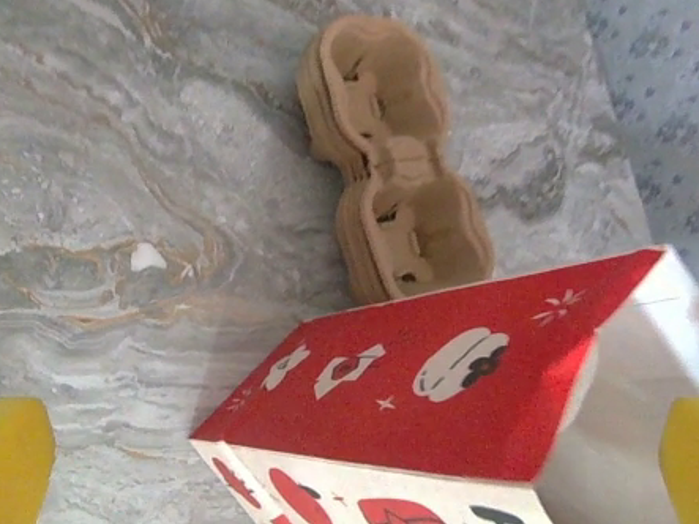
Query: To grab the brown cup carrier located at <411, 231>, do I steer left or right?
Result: The brown cup carrier located at <411, 231>? right.
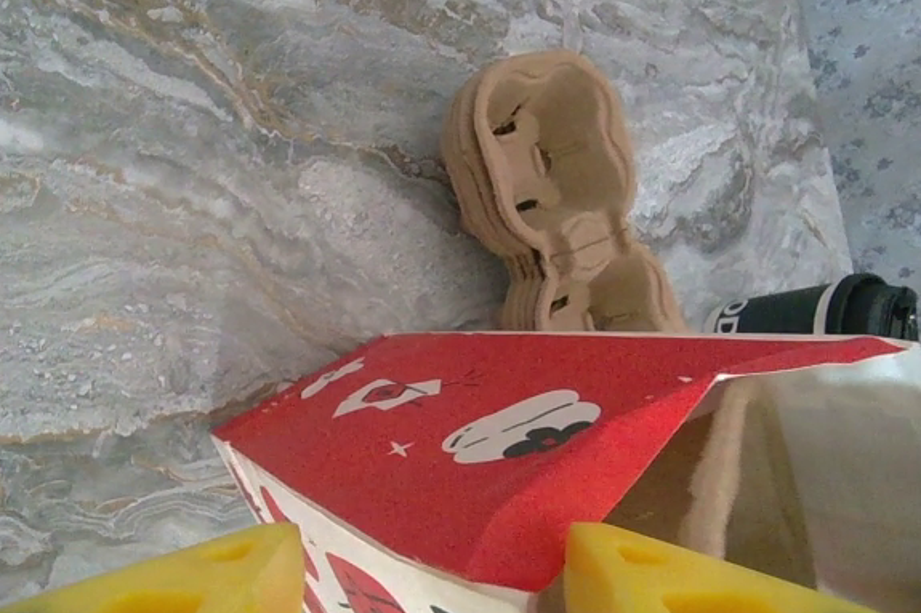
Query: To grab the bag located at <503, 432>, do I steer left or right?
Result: The bag located at <503, 432>? right.
